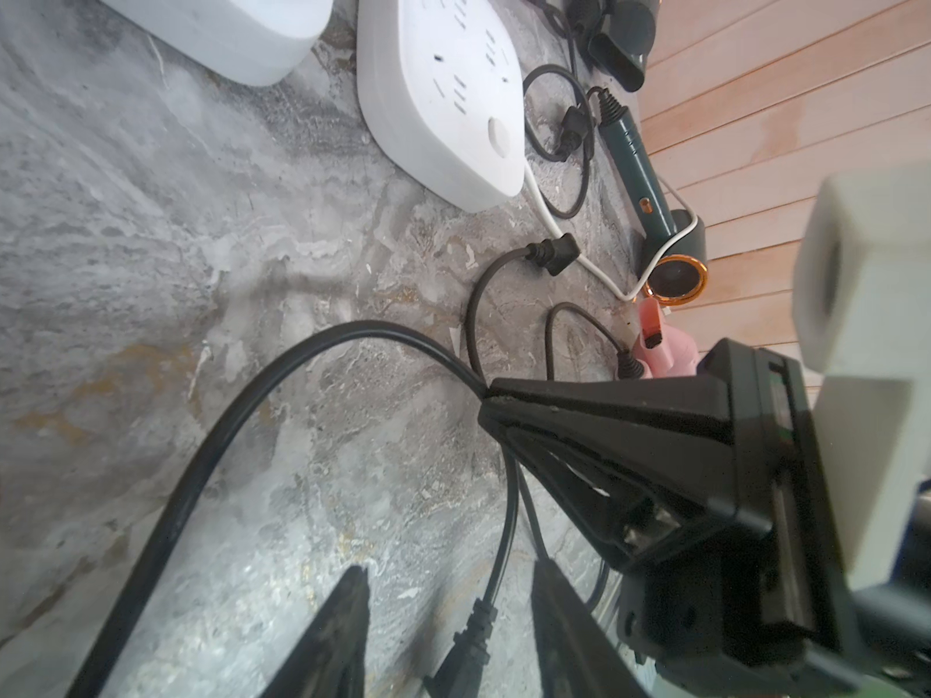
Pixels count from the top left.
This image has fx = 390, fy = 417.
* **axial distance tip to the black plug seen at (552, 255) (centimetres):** 20
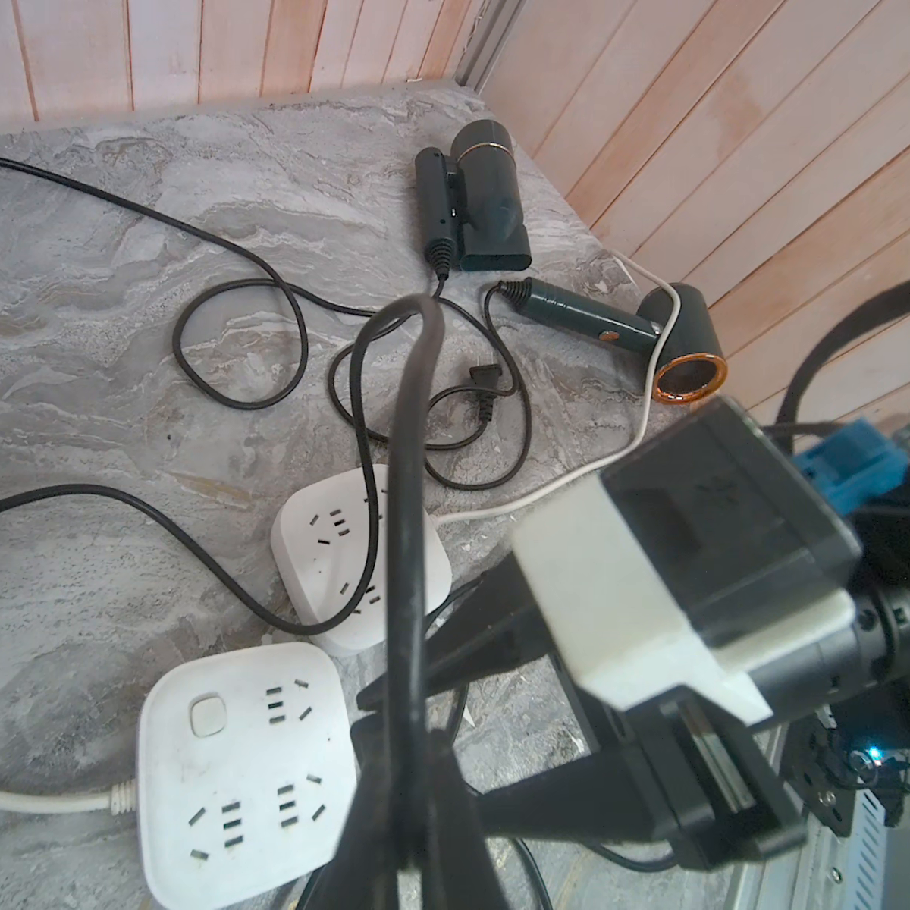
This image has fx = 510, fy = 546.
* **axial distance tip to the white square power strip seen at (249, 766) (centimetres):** 9
